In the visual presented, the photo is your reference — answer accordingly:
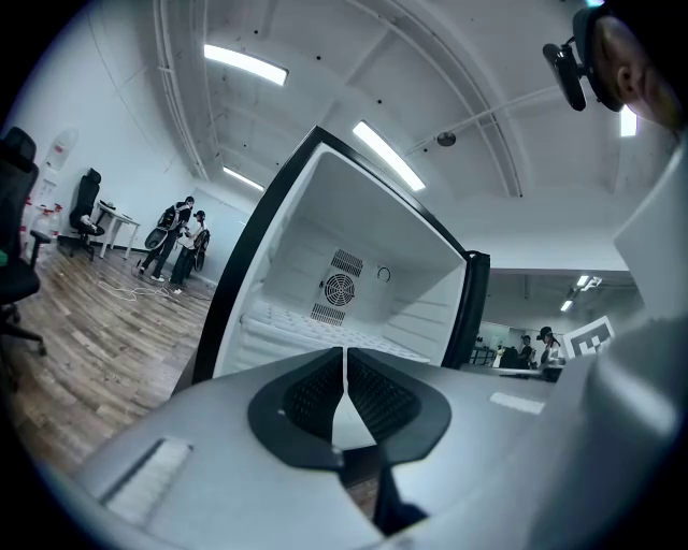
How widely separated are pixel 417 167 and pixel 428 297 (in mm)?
2211

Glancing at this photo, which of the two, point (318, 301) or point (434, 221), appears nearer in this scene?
point (434, 221)

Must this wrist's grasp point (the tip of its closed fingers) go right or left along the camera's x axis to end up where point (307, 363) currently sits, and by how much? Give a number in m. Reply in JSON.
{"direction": "left", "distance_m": 0.029}

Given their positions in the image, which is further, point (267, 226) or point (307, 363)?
point (267, 226)

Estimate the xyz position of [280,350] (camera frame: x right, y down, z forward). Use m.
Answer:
(-0.080, 0.098, 0.179)

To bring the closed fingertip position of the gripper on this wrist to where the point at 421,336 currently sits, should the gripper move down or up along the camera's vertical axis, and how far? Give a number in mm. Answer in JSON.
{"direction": "down", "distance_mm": 97}

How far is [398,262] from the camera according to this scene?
0.437 metres

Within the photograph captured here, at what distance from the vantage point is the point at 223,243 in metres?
3.375

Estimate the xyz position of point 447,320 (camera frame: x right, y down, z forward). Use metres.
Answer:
(0.216, 0.105, 0.301)

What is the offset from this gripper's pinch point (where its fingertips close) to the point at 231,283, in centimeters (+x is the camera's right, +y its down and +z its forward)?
(-11.6, -4.2, 2.5)

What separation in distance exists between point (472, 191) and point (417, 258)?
2.329m

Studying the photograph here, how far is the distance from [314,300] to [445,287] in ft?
1.010

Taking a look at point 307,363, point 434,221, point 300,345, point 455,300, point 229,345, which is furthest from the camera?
point 455,300

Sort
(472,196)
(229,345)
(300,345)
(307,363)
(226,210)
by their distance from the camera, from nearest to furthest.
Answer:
(307,363) < (229,345) < (300,345) < (472,196) < (226,210)

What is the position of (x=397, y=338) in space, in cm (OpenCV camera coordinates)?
(13.4, 17.7, 39.3)

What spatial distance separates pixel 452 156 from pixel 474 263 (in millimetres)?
2022

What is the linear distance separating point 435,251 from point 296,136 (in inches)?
117.68

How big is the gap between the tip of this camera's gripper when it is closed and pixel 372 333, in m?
0.366

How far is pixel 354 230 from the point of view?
35.5 centimetres

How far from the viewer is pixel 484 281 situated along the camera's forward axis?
0.285 m

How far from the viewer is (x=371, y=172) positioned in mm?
207

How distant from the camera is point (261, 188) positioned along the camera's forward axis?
3787 mm

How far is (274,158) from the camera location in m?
2.706

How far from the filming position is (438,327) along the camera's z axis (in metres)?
0.313

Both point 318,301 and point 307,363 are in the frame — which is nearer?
point 307,363

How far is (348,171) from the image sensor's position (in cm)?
20.4

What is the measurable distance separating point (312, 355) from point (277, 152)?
3.596 meters
